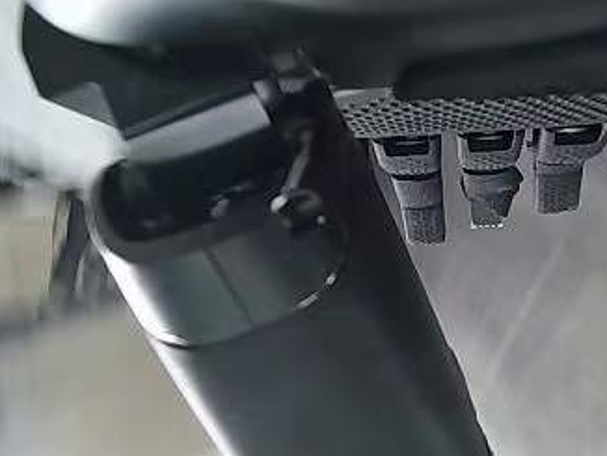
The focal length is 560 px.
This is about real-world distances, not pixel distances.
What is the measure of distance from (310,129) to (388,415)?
0.112 ft

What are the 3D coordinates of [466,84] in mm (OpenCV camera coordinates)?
(18, -16, 61)

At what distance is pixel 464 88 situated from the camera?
6.2cm

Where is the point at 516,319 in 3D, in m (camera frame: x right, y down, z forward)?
(0.296, 0.127, 0.736)

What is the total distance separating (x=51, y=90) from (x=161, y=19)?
0.015 m

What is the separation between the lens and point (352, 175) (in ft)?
0.208

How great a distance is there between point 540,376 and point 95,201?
2.514ft

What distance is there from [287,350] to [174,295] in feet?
0.042

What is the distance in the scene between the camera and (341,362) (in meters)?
0.062

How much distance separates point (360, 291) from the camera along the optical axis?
61mm

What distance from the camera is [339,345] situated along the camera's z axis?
0.061 m

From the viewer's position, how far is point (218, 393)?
64 mm

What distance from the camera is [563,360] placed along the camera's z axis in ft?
2.227

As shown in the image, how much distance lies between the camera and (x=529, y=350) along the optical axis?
0.726 m

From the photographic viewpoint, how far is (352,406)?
6.3cm

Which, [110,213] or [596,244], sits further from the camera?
[596,244]

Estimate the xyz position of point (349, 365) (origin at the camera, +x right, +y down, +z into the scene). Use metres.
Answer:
(0.005, 0.016, 0.062)

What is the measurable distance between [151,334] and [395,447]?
31mm

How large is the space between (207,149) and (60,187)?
0.941 meters
